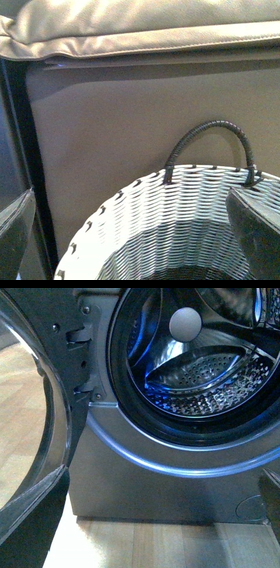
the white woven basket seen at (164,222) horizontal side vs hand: right
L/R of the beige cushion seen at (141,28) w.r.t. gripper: right
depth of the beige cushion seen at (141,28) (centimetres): 29.3
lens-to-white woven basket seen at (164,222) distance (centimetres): 42.6
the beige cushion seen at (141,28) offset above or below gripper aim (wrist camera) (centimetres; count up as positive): +4.8
